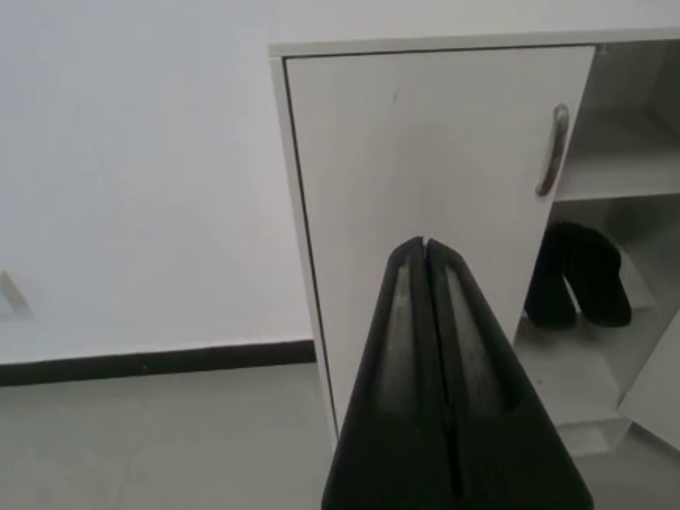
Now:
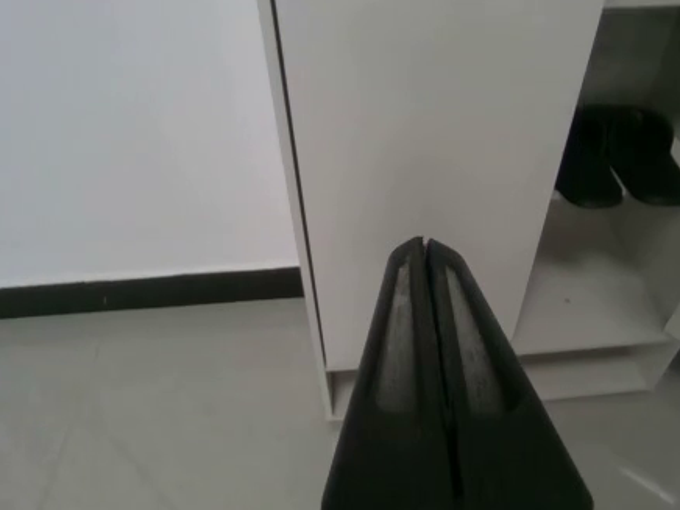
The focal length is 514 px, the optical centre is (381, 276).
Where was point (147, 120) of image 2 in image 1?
[191, 238]
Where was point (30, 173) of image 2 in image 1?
[91, 275]
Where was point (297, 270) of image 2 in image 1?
[310, 340]
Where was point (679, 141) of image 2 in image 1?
[628, 262]
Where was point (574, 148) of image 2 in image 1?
[542, 272]
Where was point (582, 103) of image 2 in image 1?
[552, 219]
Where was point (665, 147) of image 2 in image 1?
[614, 272]
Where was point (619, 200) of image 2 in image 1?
[573, 320]
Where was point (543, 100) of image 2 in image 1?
[508, 280]
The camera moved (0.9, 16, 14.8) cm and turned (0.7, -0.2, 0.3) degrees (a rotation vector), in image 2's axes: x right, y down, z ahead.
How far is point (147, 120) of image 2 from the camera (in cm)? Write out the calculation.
Same point in image 1: (191, 238)
Lens distortion: small
Without the rotation = (191, 238) rotated by (-0.7, 0.2, -0.3) degrees = (193, 245)
Disparity in y = 245 - 120 = 125 px
Pixels from centre = 245 - 276 = -31 px
Depth = (focal length · move down - pixels from centre · move ahead) / disparity = (514 · 16 - (-31) · 14.8) / 125 = (8224 - (-458.8)) / 125 = 8682.8 / 125 = 69.5 cm
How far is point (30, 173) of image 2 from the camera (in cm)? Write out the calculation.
Same point in image 1: (91, 275)
Lens distortion: small
Without the rotation = (91, 275) rotated by (-0.7, 0.2, -0.3) degrees = (93, 283)
Disparity in y = 283 - 173 = 110 px
Pixels from centre = 283 - 276 = 7 px
Depth = (focal length · move down - pixels from centre · move ahead) / disparity = (514 · 16 - 7 · 14.8) / 110 = (8224 - 103.6) / 110 = 8120.4 / 110 = 73.8 cm
